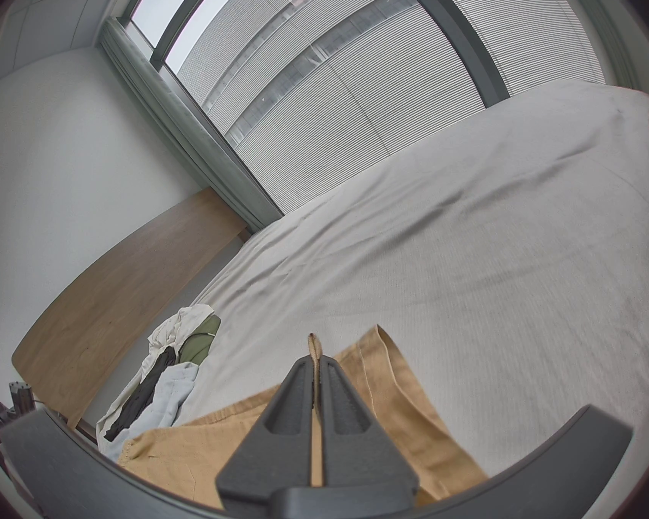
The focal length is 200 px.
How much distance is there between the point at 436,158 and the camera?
434 mm

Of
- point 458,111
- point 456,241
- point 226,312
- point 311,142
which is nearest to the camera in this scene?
point 456,241

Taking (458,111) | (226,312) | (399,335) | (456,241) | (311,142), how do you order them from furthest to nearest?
(311,142) → (458,111) → (226,312) → (456,241) → (399,335)

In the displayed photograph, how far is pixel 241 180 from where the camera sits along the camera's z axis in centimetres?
109.5

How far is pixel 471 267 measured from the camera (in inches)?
6.40

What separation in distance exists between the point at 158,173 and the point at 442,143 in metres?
1.50

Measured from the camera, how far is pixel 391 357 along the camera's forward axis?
14.7 cm

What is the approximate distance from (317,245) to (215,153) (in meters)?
1.03

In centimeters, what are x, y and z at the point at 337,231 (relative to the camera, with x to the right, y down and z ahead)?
(2.8, -6.1, 42.2)

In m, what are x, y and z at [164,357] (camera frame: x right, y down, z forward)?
(-0.396, 0.250, 0.372)

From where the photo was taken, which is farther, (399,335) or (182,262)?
(182,262)

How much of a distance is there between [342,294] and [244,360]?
18.0cm

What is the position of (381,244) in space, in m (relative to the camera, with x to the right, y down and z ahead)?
(0.083, -0.021, 0.282)

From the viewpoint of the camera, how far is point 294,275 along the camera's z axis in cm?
38.8

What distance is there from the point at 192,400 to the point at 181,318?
0.28m

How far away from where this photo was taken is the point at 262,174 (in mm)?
1193

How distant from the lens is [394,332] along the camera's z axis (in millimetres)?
167

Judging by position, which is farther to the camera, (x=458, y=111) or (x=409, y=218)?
(x=458, y=111)

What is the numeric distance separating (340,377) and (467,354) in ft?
0.34

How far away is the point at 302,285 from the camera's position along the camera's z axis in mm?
339

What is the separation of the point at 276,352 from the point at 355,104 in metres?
1.09

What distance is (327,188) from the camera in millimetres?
1132

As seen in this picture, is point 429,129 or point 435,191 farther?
point 429,129
